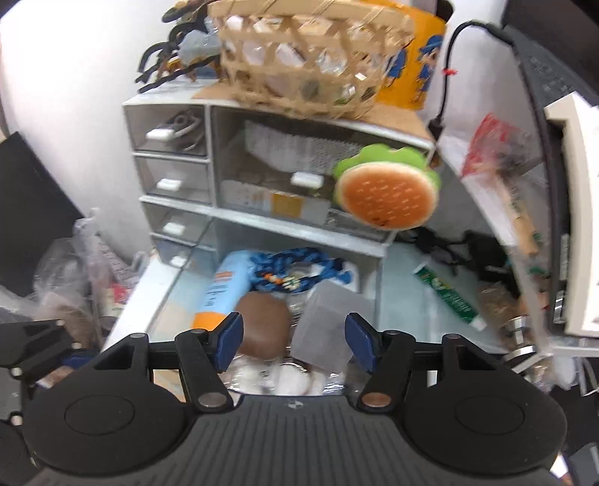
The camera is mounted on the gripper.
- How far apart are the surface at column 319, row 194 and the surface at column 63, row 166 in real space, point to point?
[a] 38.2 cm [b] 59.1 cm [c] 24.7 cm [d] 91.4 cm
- [b] 59.1 cm
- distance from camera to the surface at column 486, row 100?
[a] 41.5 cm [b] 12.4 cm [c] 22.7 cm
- [c] 22.7 cm
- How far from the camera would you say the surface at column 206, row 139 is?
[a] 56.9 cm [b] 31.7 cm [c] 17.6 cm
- [c] 17.6 cm
